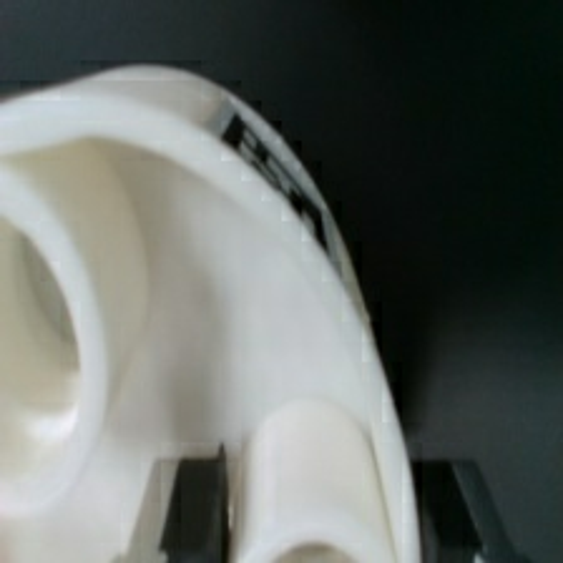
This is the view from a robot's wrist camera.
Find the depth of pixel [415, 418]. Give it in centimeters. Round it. ~10 cm
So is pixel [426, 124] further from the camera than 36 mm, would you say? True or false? True
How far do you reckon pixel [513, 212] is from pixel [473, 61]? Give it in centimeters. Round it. ~2 cm
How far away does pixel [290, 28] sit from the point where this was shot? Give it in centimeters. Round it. ~8 cm
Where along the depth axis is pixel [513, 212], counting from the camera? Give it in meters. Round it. ~0.09 m
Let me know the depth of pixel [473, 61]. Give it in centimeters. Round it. ~8 cm
